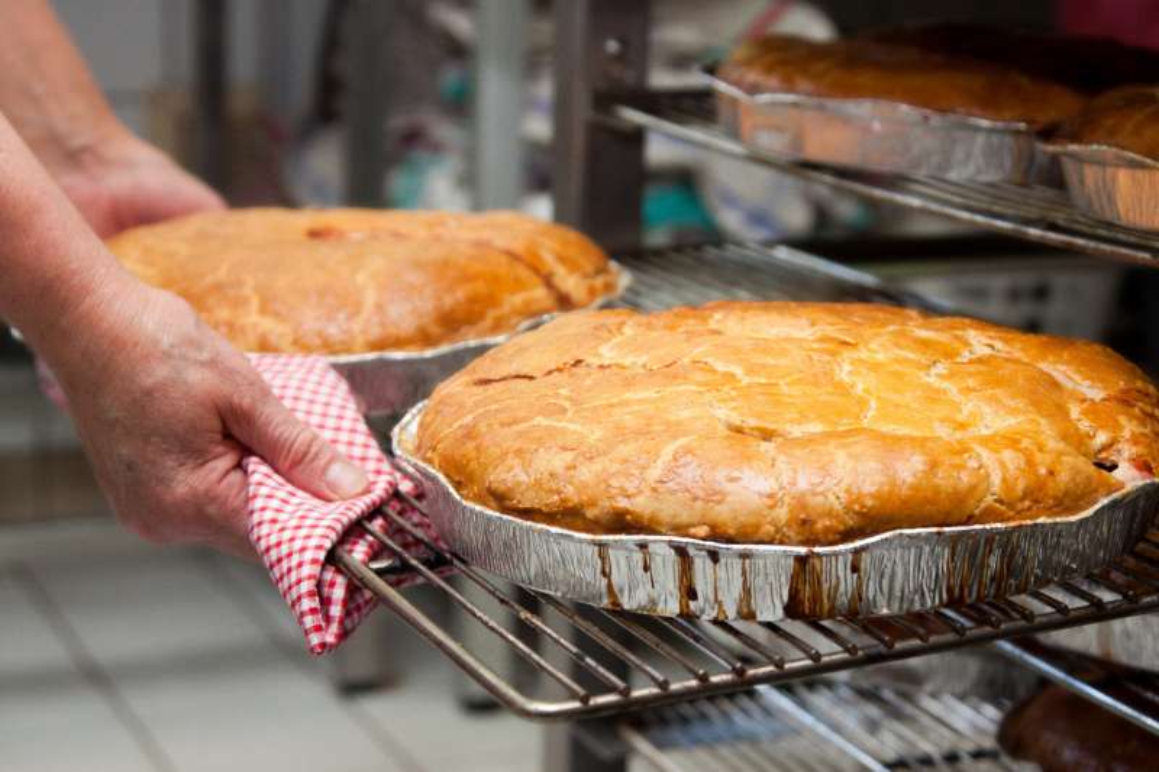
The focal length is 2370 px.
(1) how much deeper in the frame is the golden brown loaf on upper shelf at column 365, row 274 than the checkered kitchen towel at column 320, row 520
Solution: 7.6 in
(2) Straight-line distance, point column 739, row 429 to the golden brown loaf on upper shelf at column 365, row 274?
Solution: 11.9 in
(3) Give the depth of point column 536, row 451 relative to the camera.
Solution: 38.9 in
